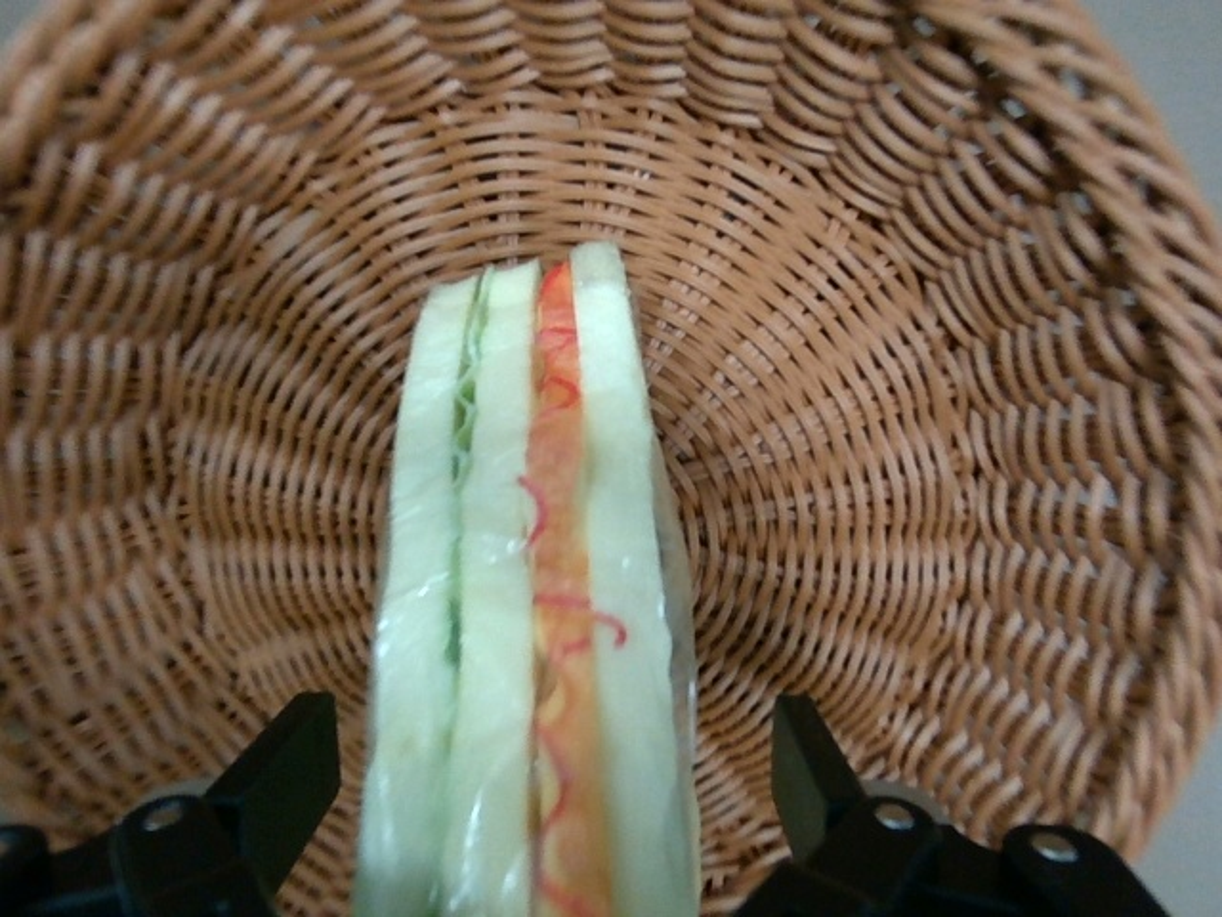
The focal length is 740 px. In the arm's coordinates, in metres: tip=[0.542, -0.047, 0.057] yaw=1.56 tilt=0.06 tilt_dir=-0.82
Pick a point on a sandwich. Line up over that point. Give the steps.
Sandwich: at (537, 575)
Where the gripper would land: (578, 624)
Gap right in the image ≈ 0.002 m
Gap up in the image ≈ 0.043 m
Image right, in the arm's axes = (cos(yaw), sin(yaw)) = (cos(1.56), sin(1.56)) = (0.011, 1.000)
Image up, in the arm's axes = (-sin(yaw), cos(yaw)) = (-1.000, 0.011)
Move = gap right × image right + gap up × image up = 0.002 × (0.011, 1.000) + 0.043 × (-1.000, 0.011) = (-0.043, 0.002) m
New position = tip + move = (0.542, -0.047) + (-0.043, 0.002) = (0.499, -0.045) m
Length of the move = √((-0.043)² + 0.002²) = 0.043 m
Already lined up (within 0.02 m)? 0.043 ≥ 0.02, so no
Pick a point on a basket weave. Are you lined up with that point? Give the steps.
Basket weave: at (917, 383)
Where the gripper would land: (578, 624)
Gap right in the image ≈ 0.087 m
Gap up in the image ≈ 0.067 m
Image right, in the arm's axes = (cos(yaw), sin(yaw)) = (cos(1.56), sin(1.56)) = (0.011, 1.000)
Image up, in the arm's axes = (-sin(yaw), cos(yaw)) = (-1.000, 0.011)
Move = gap right × image right + gap up × image up = 0.087 × (0.011, 1.000) + 0.067 × (-1.000, 0.011) = (-0.066, 0.088) m
New position = tip + move = (0.542, -0.047) + (-0.066, 0.088) = (0.476, 0.041) m
Length of the move = √((-0.066)² + 0.088²) = 0.110 m
Lined up (within 0.02 m)? 0.110 ≥ 0.02, so no
